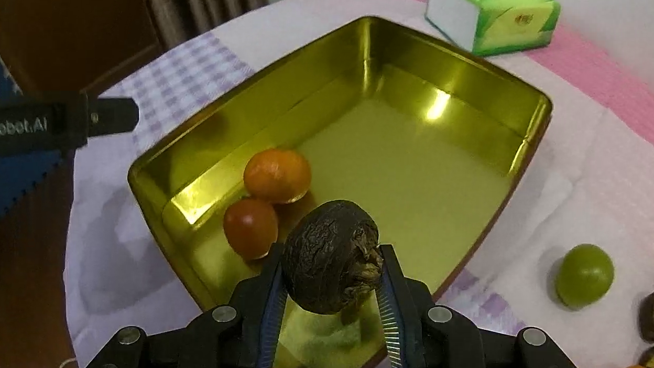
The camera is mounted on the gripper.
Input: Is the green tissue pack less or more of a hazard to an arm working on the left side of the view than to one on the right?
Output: Less.
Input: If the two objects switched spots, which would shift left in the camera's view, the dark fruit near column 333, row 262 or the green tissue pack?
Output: The green tissue pack.
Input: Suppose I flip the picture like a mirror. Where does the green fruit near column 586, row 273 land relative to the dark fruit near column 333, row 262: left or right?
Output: Left.
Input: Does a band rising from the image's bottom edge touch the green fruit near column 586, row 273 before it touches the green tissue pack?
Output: Yes.
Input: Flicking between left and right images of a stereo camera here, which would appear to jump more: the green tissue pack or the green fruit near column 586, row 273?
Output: The green fruit.
